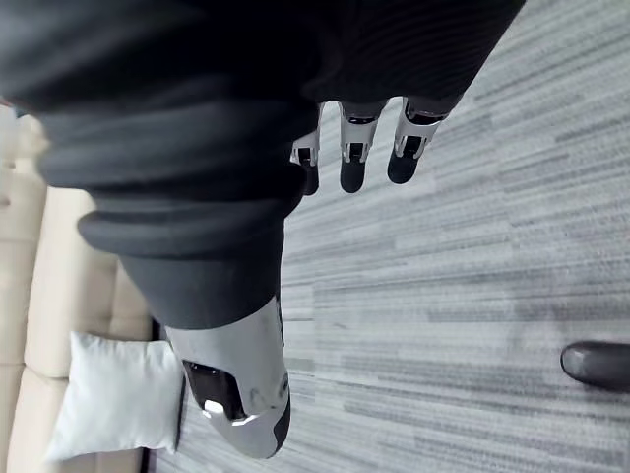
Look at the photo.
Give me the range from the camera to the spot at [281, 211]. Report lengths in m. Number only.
0.062
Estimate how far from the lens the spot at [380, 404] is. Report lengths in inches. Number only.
25.7
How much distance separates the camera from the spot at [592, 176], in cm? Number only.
48.6
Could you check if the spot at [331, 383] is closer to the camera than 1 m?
Yes.
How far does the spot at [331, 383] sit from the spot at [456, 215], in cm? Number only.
48.9
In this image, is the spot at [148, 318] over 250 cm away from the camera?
No.
